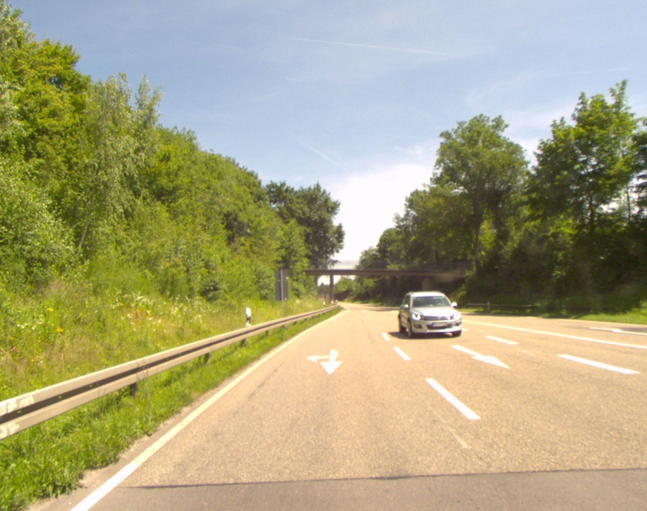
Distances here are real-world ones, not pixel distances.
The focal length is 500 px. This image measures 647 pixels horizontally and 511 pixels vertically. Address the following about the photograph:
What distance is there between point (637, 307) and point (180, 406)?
1150 inches

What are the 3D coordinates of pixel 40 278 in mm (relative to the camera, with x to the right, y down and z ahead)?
(-8230, 709, 14433)

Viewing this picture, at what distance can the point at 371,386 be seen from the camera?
914 cm

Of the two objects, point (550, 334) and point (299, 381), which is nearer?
point (299, 381)

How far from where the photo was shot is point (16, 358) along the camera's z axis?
357 inches

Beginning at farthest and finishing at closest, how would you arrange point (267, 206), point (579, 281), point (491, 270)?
point (267, 206), point (491, 270), point (579, 281)

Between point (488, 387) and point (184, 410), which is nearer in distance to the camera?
point (184, 410)

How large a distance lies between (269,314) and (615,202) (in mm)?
26228

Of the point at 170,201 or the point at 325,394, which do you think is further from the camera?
the point at 170,201

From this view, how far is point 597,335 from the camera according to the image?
58.0 feet

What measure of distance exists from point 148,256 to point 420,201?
6218 cm

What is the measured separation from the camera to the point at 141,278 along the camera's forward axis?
756 inches

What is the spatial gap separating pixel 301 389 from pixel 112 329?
731 centimetres

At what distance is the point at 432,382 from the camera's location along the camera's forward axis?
30.6ft

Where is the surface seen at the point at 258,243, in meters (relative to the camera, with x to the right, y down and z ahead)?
(-7.33, -1.22, 56.21)

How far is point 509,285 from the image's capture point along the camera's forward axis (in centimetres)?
5112

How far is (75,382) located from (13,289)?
16.8 feet

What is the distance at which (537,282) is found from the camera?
1753 inches

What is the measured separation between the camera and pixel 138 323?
1585cm

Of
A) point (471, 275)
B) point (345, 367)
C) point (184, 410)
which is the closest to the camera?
point (184, 410)

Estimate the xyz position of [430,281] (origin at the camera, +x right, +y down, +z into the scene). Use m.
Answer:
(14.55, 3.80, 69.07)

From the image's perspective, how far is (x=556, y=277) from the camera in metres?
40.2

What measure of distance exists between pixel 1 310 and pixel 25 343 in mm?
1569
